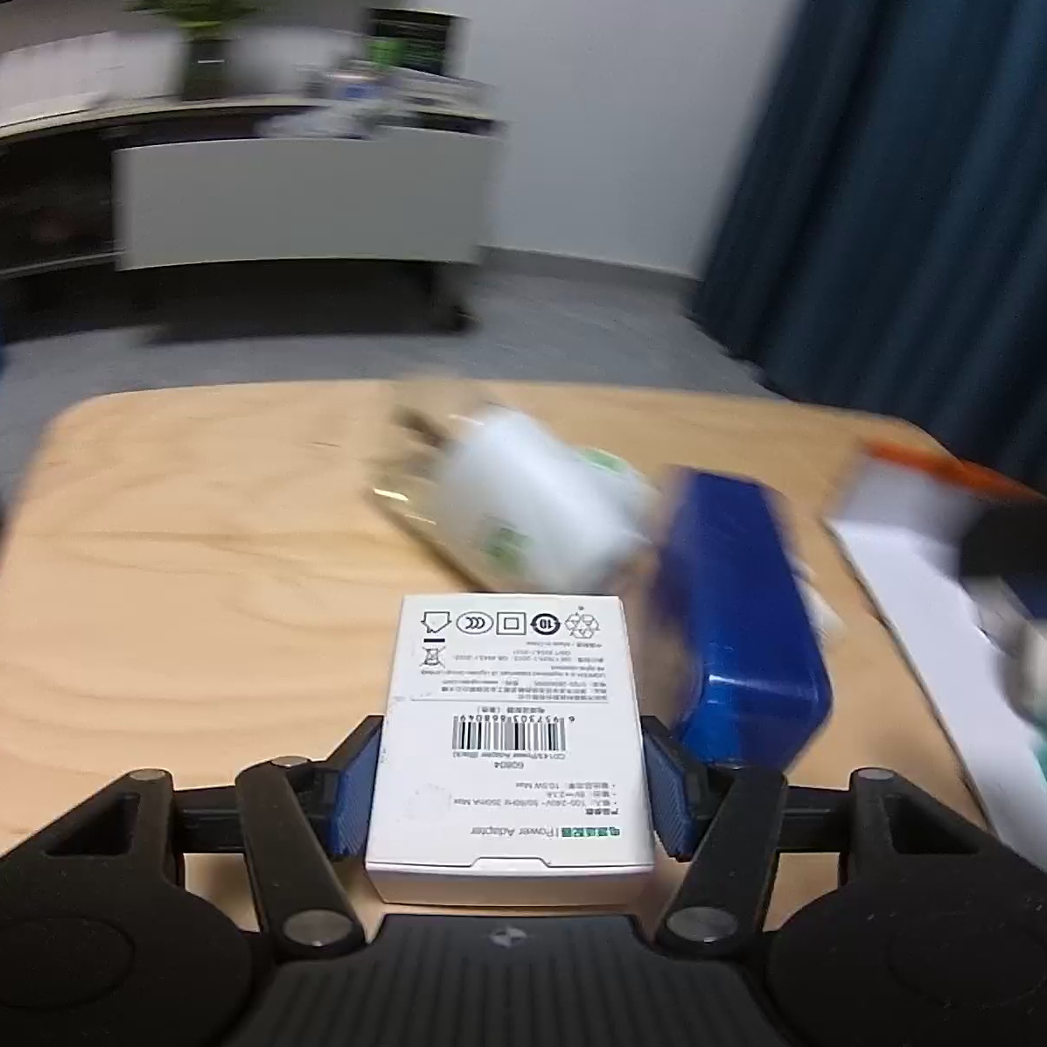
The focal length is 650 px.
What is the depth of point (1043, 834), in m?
0.179
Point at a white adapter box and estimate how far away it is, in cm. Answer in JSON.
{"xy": [513, 778], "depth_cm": 13.1}
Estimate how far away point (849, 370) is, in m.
1.210
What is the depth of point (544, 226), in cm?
150.2
